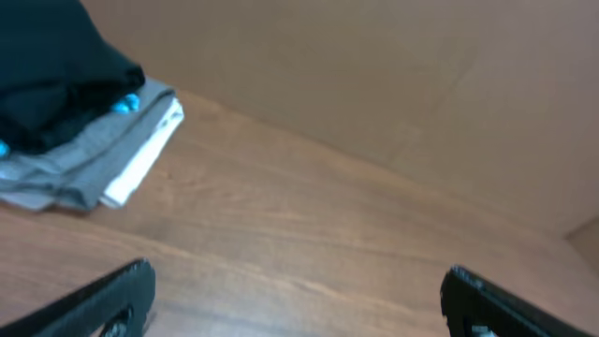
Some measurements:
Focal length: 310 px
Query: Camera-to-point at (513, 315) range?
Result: The depth is 6.5 cm.
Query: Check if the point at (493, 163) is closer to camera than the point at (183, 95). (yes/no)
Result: No
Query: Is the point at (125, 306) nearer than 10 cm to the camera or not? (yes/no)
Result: Yes
